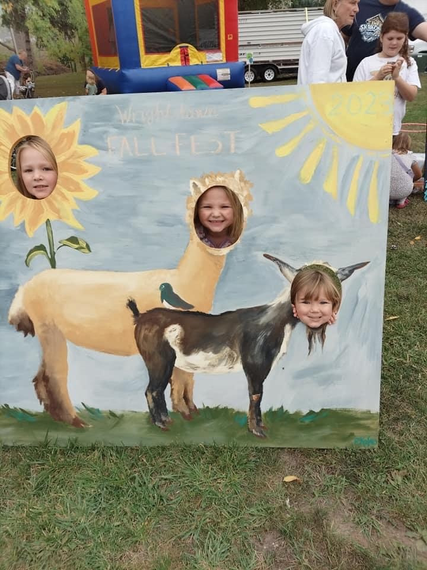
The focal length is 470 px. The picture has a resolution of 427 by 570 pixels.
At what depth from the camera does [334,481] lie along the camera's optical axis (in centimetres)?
191

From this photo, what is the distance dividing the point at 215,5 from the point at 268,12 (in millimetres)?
13030

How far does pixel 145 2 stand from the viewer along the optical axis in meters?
6.42

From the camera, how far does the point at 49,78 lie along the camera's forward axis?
1138 cm

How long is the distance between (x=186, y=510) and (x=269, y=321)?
0.80m

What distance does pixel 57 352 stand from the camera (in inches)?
78.4

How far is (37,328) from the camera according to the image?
1.98 metres

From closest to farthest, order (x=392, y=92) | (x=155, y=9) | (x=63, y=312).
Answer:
1. (x=392, y=92)
2. (x=63, y=312)
3. (x=155, y=9)

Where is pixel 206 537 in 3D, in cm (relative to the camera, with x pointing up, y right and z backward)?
(-93, -3, -172)

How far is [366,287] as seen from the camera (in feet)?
5.98

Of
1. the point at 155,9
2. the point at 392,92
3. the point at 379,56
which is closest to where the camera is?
the point at 392,92

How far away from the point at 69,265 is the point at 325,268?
1.01 m

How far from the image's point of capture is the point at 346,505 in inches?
71.8

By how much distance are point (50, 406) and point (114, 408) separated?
0.96 feet

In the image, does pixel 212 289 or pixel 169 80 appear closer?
pixel 212 289

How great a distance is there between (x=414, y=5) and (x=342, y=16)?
13983 millimetres

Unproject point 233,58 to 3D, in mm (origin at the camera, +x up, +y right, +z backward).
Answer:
(3497, 307, -7258)

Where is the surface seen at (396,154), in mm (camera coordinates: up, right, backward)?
(1348, 1895, -4863)

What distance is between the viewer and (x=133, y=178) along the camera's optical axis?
175cm

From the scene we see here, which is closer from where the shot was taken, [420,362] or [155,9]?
[420,362]

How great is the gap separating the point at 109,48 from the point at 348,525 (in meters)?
7.50

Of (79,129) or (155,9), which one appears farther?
(155,9)

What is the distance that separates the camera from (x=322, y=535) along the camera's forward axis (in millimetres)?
1712
